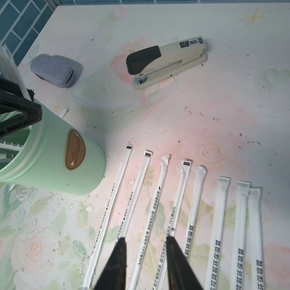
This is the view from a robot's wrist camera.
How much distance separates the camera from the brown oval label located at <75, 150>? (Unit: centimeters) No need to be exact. I'd say 24 cm.
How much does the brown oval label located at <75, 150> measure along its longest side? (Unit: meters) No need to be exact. around 0.05 m
